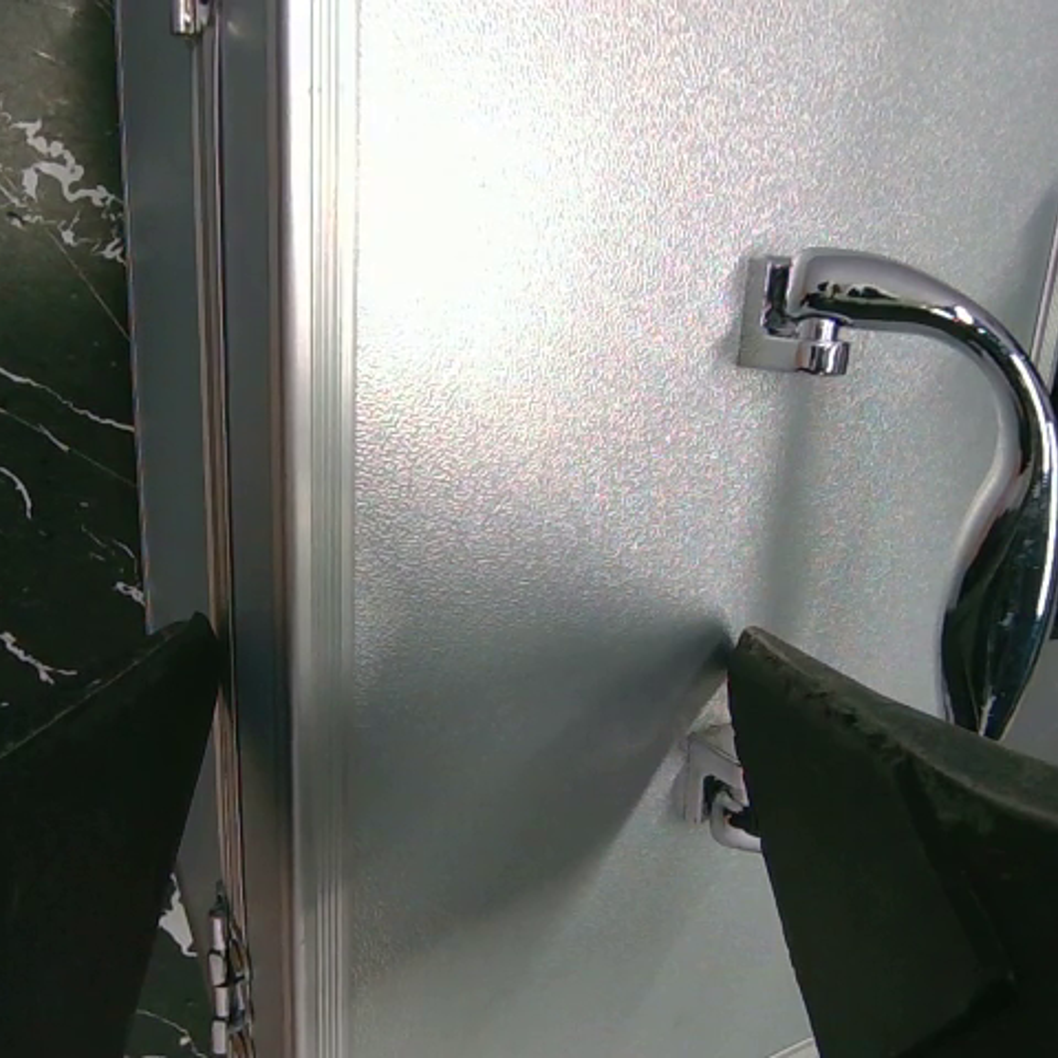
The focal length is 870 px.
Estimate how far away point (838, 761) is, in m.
0.103
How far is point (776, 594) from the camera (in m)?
0.151
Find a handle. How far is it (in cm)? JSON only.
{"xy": [814, 296], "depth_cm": 13.2}
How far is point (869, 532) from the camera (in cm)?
15.8
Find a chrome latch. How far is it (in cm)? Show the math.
Location: (717, 794)
Edges: (698, 731), (726, 844)
Apparent size = √((726 − 698)² + (844 − 731)²) = 116 px
True size ≈ 2.0 cm
Distance from the camera = focal length × true size / apparent size = 870 × 2.0 / 116 = 15.0 cm
